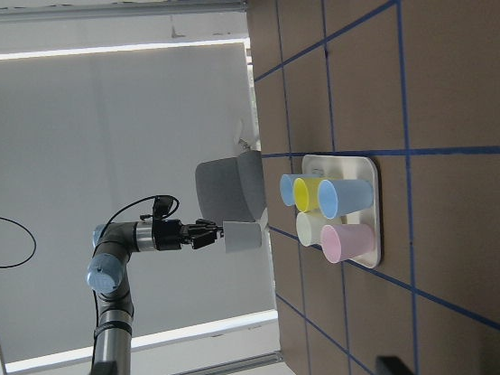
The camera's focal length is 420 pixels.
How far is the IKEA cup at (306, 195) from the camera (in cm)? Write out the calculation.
Real size ≈ 7.4 cm
Edges: (306, 212), (308, 177)
Size in pixels = √((308 − 306)² + (212 − 177)²) = 35 px
Distance = focal length × real size ÷ size in pixels = 420 × 7.4 ÷ 35 = 88.8 cm
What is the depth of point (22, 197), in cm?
225.9
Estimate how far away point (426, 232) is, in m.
0.674
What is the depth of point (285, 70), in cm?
110.7
